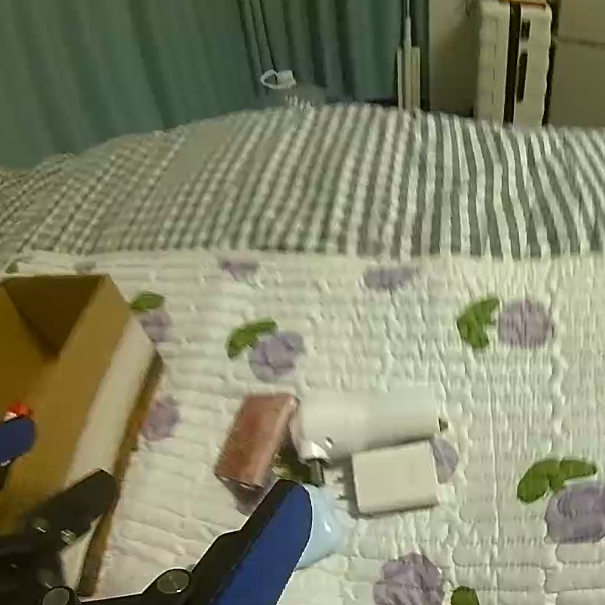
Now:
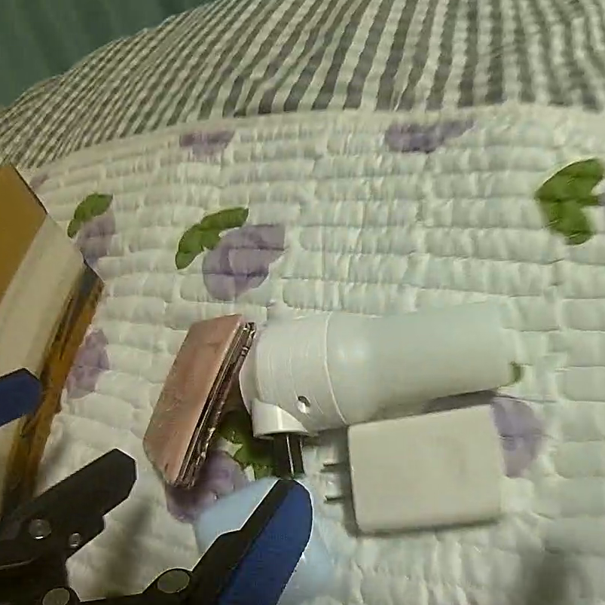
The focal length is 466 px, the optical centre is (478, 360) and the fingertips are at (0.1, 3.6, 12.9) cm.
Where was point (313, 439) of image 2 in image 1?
[330, 464]
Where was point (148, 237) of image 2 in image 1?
[202, 333]
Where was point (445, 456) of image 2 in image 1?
[405, 471]
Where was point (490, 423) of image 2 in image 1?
[429, 453]
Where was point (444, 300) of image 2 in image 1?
[402, 385]
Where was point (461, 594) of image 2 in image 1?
[415, 545]
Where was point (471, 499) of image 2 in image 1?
[420, 494]
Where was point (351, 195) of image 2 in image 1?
[344, 317]
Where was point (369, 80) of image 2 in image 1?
[350, 230]
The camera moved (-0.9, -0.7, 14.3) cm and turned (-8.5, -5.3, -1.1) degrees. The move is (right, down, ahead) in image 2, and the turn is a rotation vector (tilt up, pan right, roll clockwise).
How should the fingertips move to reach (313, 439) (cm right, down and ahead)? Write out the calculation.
In image 1: (330, 464)
Lens distortion: too large to triangulate
Depth ≈ 17.2 cm
Right of the camera ≈ -6.4 cm
Down from the camera ≈ 3.1 cm
From the fingertips = (right, down, depth) - fingertips = (-6.4, 3.1, 17.2) - (0.1, 3.6, 12.9) = (-6.5, -0.5, 4.3) cm
Between the fingers? no
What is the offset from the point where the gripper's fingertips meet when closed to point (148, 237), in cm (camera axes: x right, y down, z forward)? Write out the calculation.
In image 1: (202, 333)
Lens distortion: too large to triangulate
Depth ≈ 21.2 cm
Right of the camera ≈ -19.0 cm
Down from the camera ≈ -7.0 cm
From the fingertips = (right, down, depth) - fingertips = (-19.0, -7.0, 21.2) - (0.1, 3.6, 12.9) = (-19.1, -10.6, 8.3) cm
Between the fingers? no
